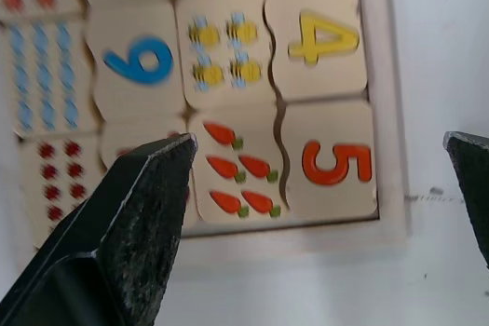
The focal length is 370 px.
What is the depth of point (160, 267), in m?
0.076
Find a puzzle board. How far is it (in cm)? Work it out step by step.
Location: (156, 20)
Endpoints: (7, 76), (364, 42)
Span in pixels = √((364 - 7)² + (76 - 42)²) = 359 px
True span ≈ 11.2 cm
Distance from the camera = focal length × true span / span in pixels = 370 × 11.2 / 359 = 11.5 cm
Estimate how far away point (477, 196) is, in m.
0.088
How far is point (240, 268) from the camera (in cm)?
12.1
